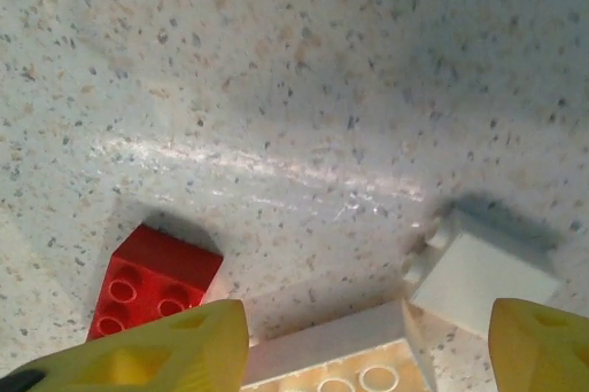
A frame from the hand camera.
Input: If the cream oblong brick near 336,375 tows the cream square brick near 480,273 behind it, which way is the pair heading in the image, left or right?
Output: left
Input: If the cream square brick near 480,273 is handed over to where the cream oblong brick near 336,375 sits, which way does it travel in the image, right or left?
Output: left
